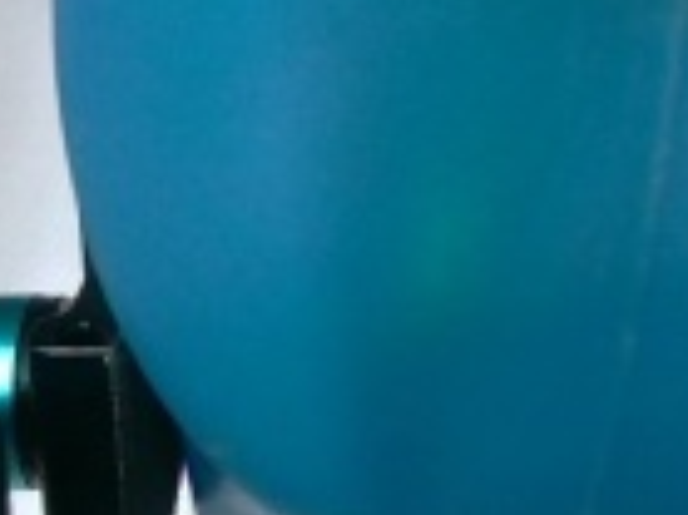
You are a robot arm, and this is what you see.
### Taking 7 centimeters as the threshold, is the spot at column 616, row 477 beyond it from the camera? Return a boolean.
False

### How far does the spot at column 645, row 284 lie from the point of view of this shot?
4 centimeters.

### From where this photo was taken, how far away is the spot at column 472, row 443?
5 centimeters.

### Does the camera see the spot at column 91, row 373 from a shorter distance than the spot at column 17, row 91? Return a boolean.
True

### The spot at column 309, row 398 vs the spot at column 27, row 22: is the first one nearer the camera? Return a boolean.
True

